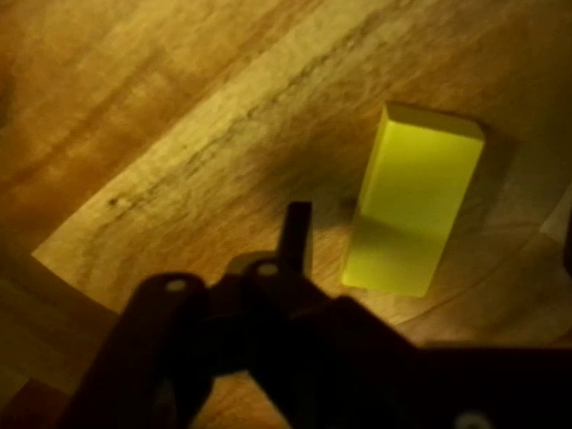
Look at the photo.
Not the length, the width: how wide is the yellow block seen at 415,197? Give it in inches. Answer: 1.2
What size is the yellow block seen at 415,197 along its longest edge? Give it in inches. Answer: 2.4
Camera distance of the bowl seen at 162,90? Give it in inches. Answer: 5.9
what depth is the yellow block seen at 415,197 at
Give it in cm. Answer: 15.7
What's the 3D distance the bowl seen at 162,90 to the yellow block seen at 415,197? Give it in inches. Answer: 3.1
